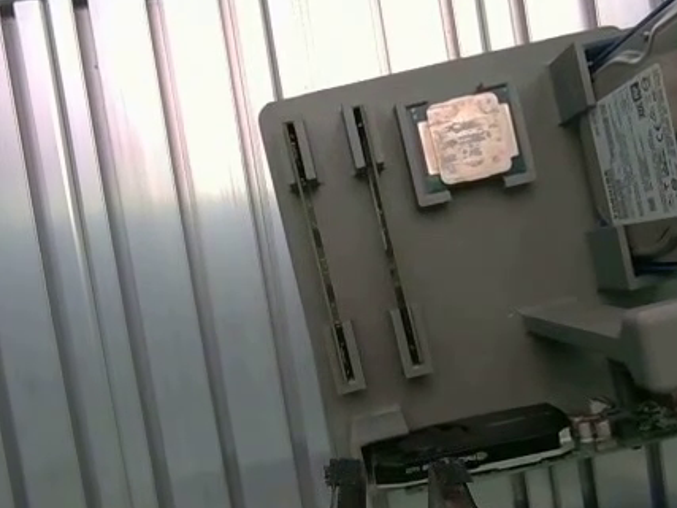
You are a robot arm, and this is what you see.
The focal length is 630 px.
distance from camera to the spot at 35,323 (mm): 350
viewer distance to the spot at 593,315 (mm): 284
the spot at 97,34 z distance from camera (mm): 356
the spot at 340,432 depth (from camera) (mm): 339
measured depth of the spot at 100,132 (mm): 354
depth of the spot at 452,229 (mm): 338
camera depth of the spot at 308,188 (mm): 338
